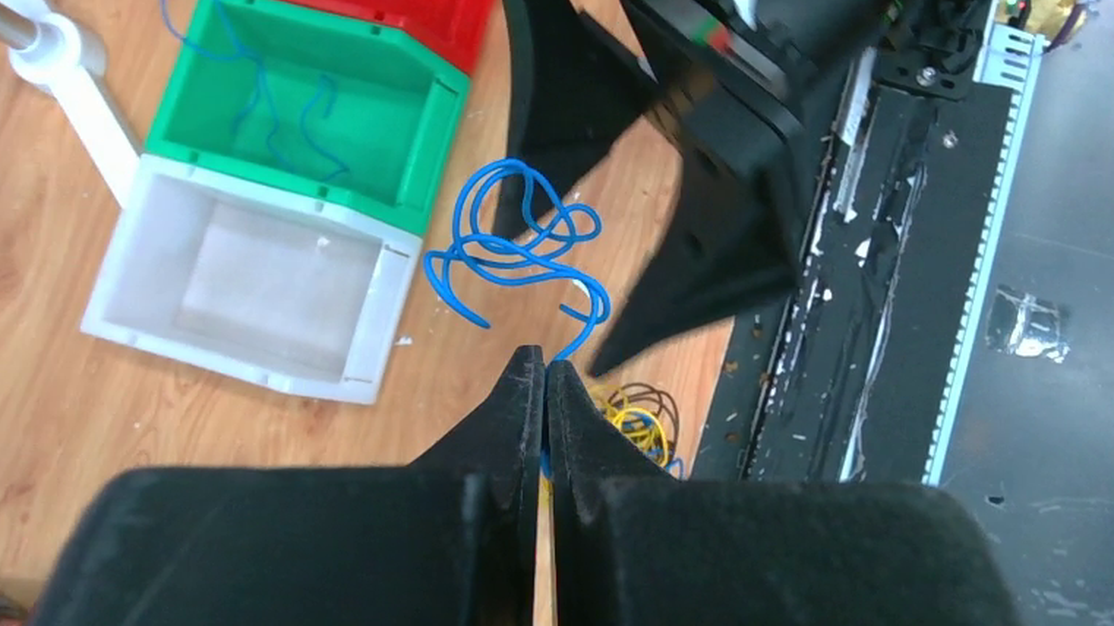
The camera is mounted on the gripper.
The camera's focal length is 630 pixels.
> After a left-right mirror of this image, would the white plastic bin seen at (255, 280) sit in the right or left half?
Right.
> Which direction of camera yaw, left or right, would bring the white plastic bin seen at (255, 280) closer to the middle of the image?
Left.
